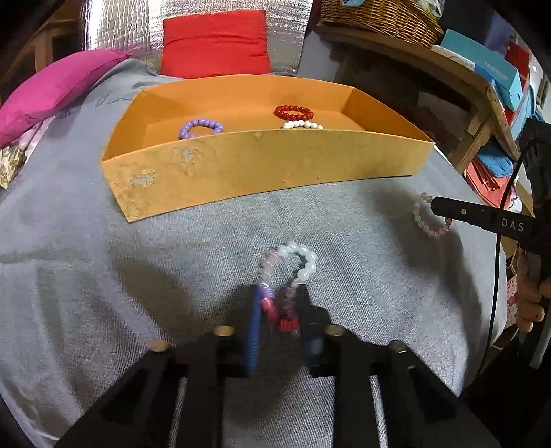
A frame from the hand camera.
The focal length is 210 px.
closest to cam between pixel column 377, row 112 and pixel column 238, row 323? -> pixel column 238, row 323
For the log: distance between pixel column 238, row 323 and pixel column 340, row 77 in centimetres? -> approx. 120.6 cm
Is pixel column 176, row 270 nearer to the camera than pixel column 229, row 202, or the other way round? -> pixel column 176, row 270
40 cm: is pixel column 212, row 229 farther than that from the camera? -> no
